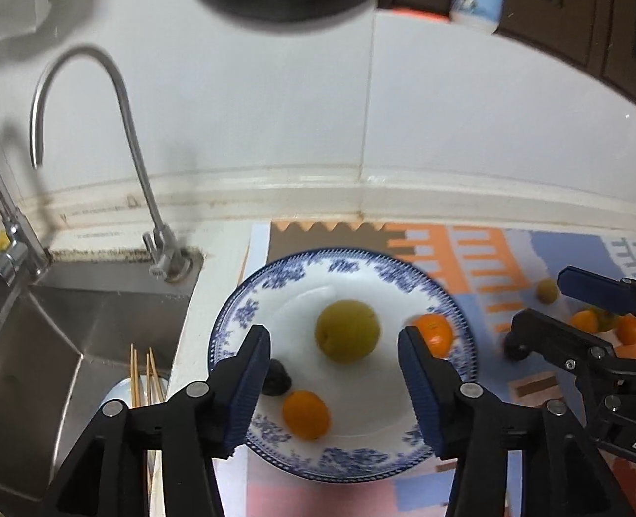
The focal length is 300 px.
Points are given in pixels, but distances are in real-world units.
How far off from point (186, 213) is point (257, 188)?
10.3cm

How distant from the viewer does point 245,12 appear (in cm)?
20.7

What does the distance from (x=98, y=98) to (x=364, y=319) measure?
0.39 m

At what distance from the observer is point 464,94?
0.898ft

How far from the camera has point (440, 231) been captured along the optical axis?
1.137 feet

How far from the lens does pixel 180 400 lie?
69 millimetres

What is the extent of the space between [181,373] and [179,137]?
0.26 meters

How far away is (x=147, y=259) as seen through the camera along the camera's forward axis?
1.096ft

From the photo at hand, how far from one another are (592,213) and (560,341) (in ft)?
1.53

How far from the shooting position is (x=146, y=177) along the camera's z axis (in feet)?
0.80

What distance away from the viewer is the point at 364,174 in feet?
1.15

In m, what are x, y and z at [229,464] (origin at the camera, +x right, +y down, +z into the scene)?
(-0.063, 0.143, 0.169)

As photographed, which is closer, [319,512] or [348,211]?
[319,512]

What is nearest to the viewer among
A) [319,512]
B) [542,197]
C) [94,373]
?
[319,512]

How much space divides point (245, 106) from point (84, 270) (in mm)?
302

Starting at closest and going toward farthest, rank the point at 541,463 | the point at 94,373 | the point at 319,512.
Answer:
the point at 541,463 < the point at 319,512 < the point at 94,373

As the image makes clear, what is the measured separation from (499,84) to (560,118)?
0.381 ft

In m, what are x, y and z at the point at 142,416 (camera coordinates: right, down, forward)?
(-0.049, 0.043, 0.065)

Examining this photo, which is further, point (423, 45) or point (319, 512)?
point (423, 45)

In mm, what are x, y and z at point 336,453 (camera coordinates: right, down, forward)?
(11, 129, 171)

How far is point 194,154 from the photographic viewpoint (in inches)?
12.83

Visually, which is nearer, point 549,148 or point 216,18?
point 216,18

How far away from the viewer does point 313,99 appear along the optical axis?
28.8cm
